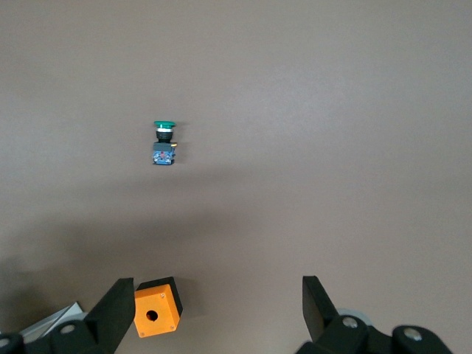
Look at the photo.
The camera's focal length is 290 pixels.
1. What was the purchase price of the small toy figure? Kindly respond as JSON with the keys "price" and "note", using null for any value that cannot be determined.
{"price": null, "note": "The purchase price cannot be determined from the photo."}
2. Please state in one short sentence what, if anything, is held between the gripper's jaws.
The gripper's jaws are open and hold nothing between them.
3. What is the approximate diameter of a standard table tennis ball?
Approximately 40 millimetres
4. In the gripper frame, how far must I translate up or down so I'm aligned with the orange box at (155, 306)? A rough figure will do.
Down 21 cm
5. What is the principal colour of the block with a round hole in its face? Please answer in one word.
Orange
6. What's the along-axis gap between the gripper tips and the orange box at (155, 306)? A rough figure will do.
33 cm
